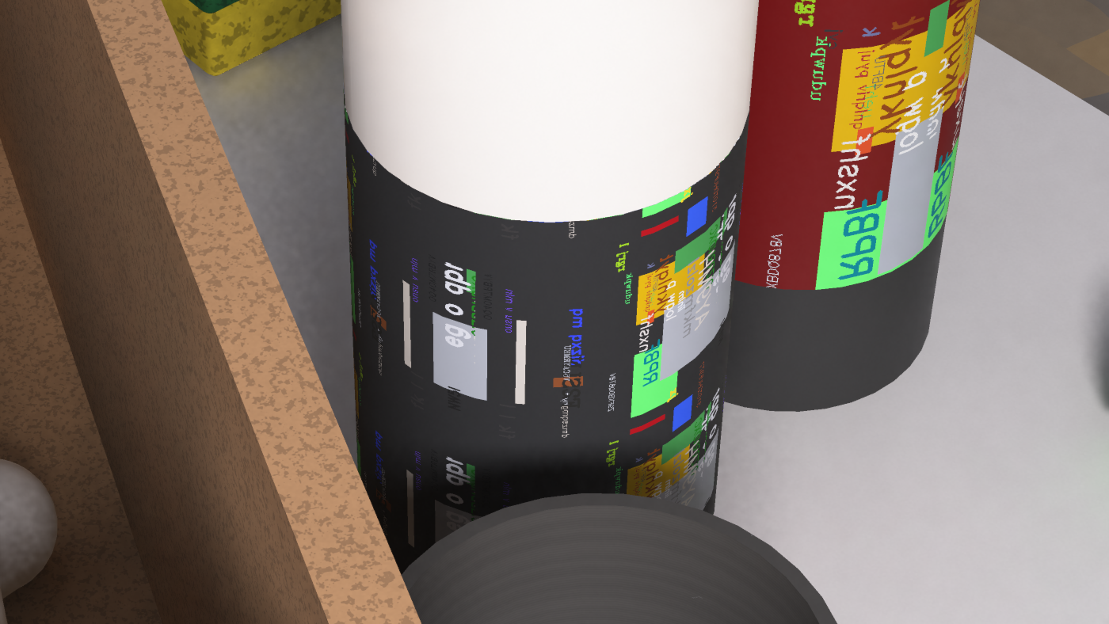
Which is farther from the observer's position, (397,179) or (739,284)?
(739,284)

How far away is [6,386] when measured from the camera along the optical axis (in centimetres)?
68.7

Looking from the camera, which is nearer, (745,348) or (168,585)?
(168,585)

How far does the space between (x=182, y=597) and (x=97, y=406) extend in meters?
0.092

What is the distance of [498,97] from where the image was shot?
0.495 metres

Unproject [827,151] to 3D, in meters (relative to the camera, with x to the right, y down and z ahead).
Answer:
(0.060, -0.035, 0.634)

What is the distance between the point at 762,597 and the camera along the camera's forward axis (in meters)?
0.521

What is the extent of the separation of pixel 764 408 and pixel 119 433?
15.6 centimetres

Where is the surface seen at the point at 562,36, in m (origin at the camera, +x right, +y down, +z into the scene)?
(0.001, -0.046, 0.487)

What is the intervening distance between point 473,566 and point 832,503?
0.166 m

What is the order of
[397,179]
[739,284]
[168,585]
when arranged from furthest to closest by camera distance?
[739,284] → [168,585] → [397,179]

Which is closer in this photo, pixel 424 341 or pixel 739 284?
pixel 424 341

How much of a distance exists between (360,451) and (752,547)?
0.356 feet

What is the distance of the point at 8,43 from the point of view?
0.678m

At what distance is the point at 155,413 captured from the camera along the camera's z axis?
562mm

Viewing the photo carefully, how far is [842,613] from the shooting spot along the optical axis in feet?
2.117

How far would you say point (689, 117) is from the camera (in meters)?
0.508

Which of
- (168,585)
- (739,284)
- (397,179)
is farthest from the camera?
(739,284)

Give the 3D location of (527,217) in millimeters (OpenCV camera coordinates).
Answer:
(-5, -17, 513)

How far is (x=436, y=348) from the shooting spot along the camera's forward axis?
0.543m

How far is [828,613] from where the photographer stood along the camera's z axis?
19.99 inches

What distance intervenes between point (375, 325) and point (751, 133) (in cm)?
11.8

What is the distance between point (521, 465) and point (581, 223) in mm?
63
